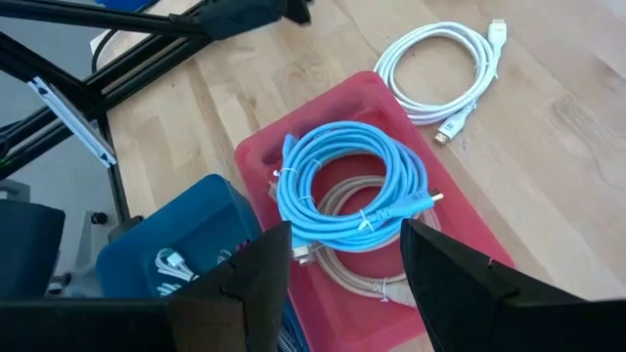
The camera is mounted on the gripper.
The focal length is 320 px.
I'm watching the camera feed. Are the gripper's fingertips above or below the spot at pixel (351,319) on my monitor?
above

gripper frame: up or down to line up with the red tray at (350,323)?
down

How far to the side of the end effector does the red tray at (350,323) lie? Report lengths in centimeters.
right by 2.7 cm

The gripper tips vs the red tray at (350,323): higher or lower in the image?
higher

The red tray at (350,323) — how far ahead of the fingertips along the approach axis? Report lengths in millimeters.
163 mm

